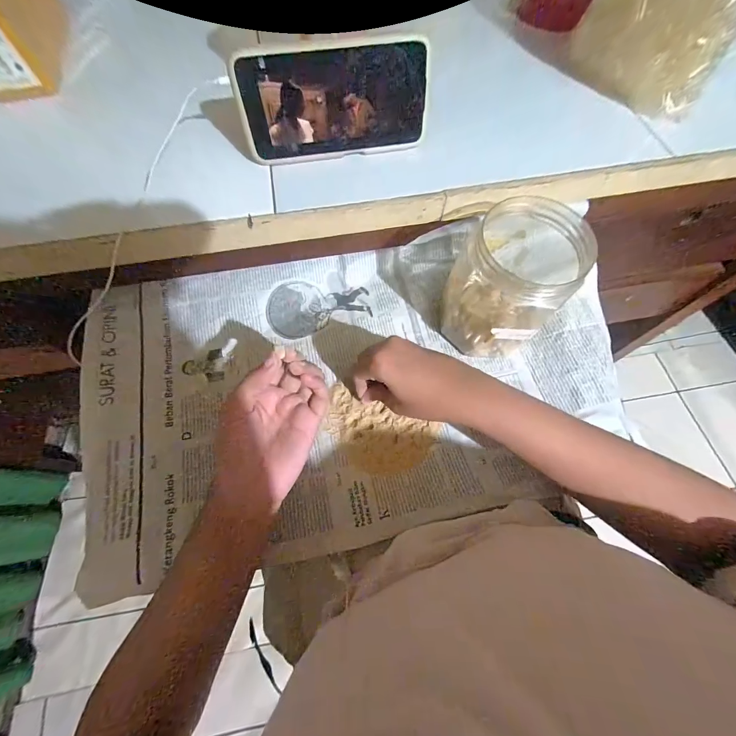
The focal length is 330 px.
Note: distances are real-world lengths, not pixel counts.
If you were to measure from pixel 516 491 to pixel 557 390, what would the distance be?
0.125m

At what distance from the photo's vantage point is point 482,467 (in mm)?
317

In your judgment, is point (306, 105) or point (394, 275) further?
point (394, 275)

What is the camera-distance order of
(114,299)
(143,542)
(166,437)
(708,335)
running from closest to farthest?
(143,542), (166,437), (114,299), (708,335)

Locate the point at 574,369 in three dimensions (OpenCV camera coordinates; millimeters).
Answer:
(222, 2, 352)

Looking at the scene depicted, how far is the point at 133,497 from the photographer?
11.86 inches

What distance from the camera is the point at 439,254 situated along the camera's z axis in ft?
1.309

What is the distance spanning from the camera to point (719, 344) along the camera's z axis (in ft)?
3.488

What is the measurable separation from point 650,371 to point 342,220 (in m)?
1.240

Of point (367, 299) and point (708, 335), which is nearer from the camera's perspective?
point (367, 299)

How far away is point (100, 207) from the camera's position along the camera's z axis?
0.988ft

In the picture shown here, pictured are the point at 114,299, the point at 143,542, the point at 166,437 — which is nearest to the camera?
the point at 143,542

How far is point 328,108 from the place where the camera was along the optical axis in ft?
0.973

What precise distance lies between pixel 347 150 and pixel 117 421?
35.2cm

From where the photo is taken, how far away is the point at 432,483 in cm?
31.5

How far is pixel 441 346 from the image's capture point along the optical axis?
0.379m

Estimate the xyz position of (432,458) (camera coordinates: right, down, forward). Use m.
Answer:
(0.065, 0.091, 0.327)

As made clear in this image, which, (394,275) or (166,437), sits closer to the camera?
(166,437)

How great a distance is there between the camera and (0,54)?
328 millimetres

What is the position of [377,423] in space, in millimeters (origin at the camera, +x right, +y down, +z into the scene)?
(10, 57, 340)

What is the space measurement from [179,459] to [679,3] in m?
0.633

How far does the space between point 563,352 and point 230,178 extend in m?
0.432

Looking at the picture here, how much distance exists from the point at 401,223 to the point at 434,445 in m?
0.223
